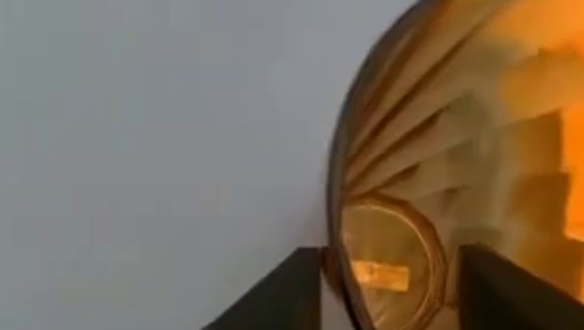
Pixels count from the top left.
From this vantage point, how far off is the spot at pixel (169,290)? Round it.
Its depth is about 23 cm.
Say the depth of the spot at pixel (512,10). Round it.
The spot at pixel (512,10) sits about 12 cm away.
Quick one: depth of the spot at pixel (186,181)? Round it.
25 cm.
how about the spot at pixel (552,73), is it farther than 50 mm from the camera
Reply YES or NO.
YES
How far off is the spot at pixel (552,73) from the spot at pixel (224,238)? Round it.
Around 15 cm, point to point.
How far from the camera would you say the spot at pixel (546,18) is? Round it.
12 cm, roughly.
